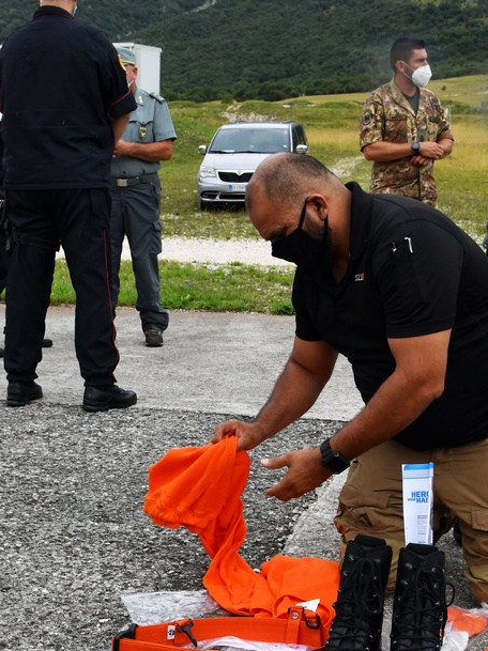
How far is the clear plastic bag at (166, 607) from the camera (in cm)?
335.0
